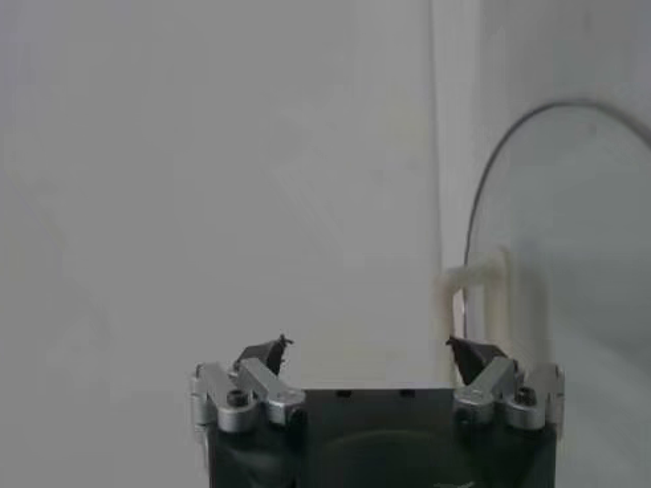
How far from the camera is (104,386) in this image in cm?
46.4

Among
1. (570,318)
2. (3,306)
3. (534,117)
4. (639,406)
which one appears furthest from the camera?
(3,306)

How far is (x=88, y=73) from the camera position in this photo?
49.7 cm

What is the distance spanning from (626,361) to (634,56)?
139 millimetres

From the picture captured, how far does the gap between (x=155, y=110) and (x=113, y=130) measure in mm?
51

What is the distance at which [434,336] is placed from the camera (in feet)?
1.650

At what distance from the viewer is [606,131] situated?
0.692 ft

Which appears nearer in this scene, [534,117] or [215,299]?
[534,117]

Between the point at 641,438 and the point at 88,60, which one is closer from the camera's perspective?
the point at 641,438

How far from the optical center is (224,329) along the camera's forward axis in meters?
0.481

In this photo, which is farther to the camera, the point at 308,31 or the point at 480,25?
the point at 308,31

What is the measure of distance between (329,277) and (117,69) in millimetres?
333

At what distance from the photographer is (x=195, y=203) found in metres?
0.491

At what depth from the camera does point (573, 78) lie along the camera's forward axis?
0.240 metres

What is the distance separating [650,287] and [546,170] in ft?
0.352

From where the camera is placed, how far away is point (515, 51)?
0.312 metres

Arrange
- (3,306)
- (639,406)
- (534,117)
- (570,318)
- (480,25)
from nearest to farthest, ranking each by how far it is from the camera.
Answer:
(639,406)
(570,318)
(534,117)
(480,25)
(3,306)

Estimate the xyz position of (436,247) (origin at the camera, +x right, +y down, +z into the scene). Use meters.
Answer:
(0.131, 0.004, 0.507)

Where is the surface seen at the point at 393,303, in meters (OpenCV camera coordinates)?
(0.079, 0.068, 0.503)

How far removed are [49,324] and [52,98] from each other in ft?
0.799

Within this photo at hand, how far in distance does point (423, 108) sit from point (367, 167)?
0.336ft

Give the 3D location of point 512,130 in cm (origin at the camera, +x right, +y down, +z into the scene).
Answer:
(13.7, -8.3, 31.5)

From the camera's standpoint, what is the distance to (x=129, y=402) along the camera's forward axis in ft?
1.527
